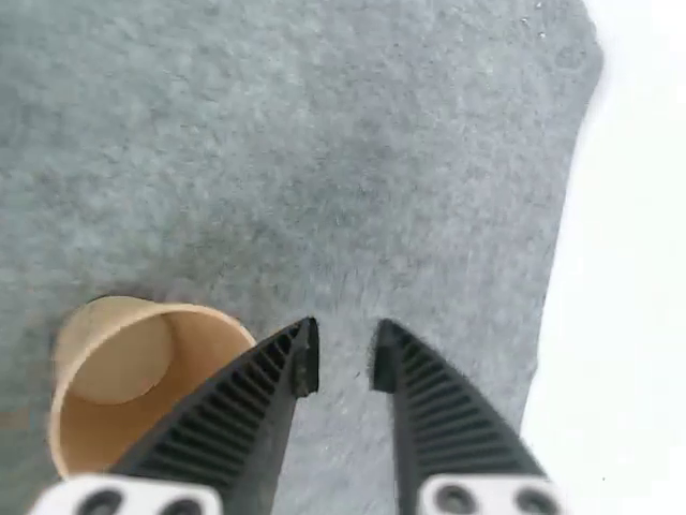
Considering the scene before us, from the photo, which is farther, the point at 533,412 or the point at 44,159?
the point at 533,412

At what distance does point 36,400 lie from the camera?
0.222 metres

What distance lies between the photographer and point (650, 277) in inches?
15.14

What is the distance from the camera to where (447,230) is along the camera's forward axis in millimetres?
345

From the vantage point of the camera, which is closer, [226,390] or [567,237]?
[226,390]

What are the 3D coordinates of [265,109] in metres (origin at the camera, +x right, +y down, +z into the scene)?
(-0.041, -0.080, 0.272)

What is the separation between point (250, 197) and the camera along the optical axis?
0.884 feet

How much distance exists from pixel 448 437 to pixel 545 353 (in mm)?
352

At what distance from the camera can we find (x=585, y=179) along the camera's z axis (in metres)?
0.409

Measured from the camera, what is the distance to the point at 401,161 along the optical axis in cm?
32.0

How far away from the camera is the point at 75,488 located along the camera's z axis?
72 mm

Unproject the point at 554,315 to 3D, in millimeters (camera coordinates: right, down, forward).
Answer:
(179, 52, 405)

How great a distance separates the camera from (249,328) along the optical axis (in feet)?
0.896

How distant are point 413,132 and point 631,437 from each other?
293 mm

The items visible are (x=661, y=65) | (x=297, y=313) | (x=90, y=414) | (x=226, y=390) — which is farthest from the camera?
(x=661, y=65)

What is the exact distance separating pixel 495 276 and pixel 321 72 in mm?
199

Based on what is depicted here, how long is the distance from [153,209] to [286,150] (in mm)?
81

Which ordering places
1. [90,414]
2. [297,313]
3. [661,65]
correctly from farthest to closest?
[661,65]
[297,313]
[90,414]

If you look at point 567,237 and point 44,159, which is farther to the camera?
point 567,237

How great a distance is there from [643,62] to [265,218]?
35.7cm

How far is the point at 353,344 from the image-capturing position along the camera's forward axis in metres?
0.309

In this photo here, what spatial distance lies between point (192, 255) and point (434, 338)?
17.9 cm

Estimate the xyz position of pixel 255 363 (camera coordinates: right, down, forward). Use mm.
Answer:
(-19, 26, 113)
